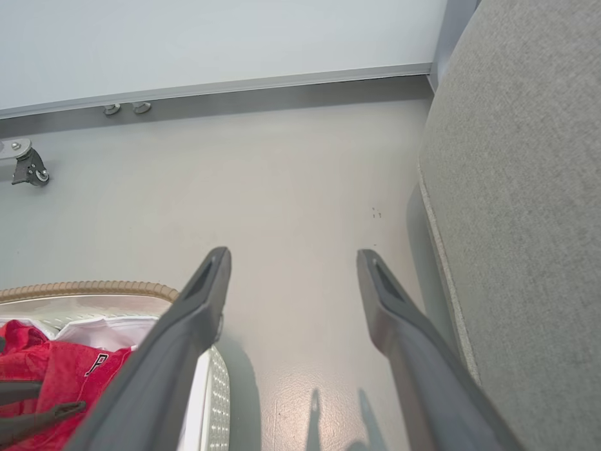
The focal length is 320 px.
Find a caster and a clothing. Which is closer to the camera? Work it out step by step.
Caster: at (24, 165), depth ~ 55.2 cm
Clothing: at (56, 368), depth ~ 28.9 cm
Comparison: 28.9 < 55.2
Answer: clothing
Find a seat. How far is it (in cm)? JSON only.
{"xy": [565, 194], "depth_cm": 14.7}
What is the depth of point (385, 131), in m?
0.55
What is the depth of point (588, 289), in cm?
13.3
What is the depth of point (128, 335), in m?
0.33
